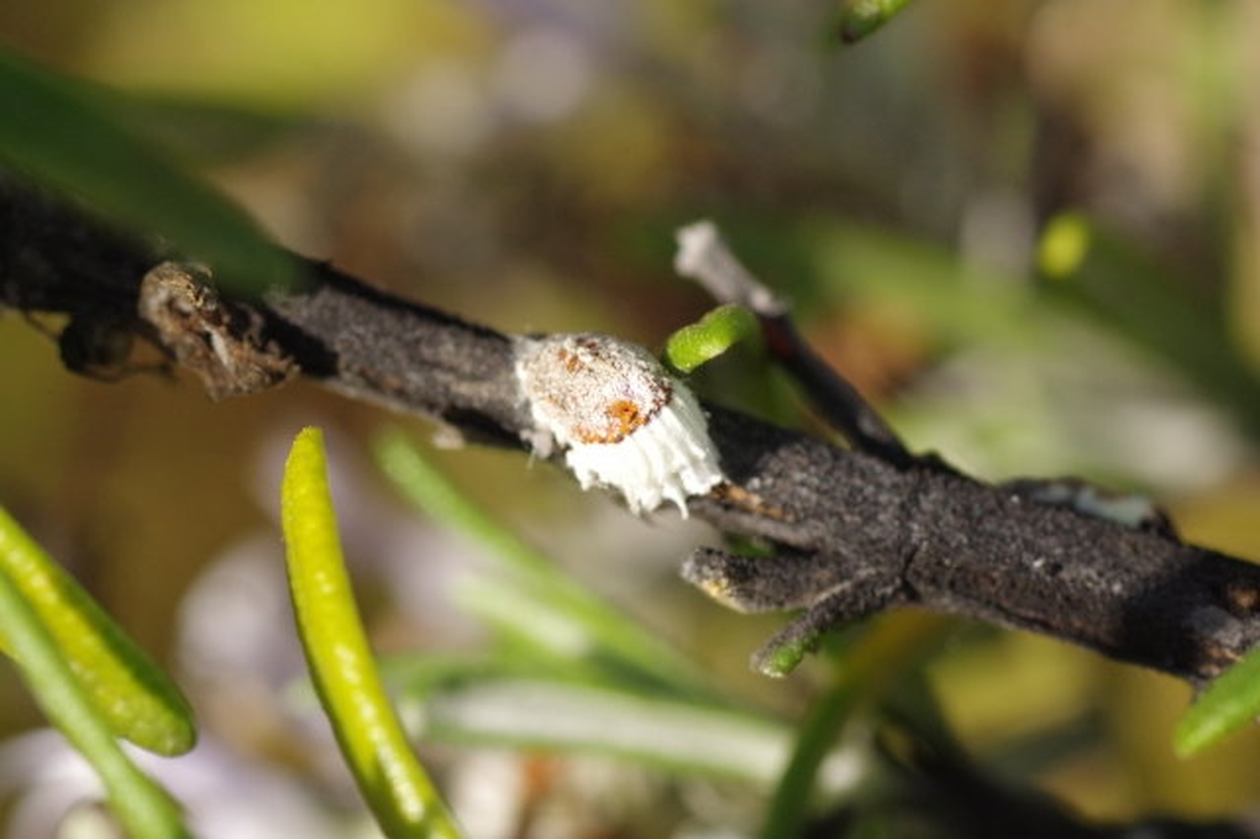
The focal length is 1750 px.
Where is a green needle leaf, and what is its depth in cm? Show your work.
Location: (540, 578)
Edges: (375, 448), (717, 700)
Span in the image = sqrt((717 - 375)^2 + (700 - 448)^2) = 425 px
Actual span ≈ 1.8 cm
Depth = focal length * actual span / span in the image = 1750 * 1.8 / 425 = 7.4 cm
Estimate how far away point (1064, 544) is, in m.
0.057
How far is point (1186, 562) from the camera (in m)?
0.056
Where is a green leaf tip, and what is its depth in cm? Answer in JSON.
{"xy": [709, 337], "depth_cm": 5.4}
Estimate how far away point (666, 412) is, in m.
0.055
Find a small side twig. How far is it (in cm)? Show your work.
Location: (786, 343)
Edges: (682, 229), (902, 465)
Span in the image = sqrt((902 - 682)^2 + (465 - 229)^2) = 323 px
Actual span ≈ 1.2 cm
Depth = focal length * actual span / span in the image = 1750 * 1.2 / 323 = 6.5 cm
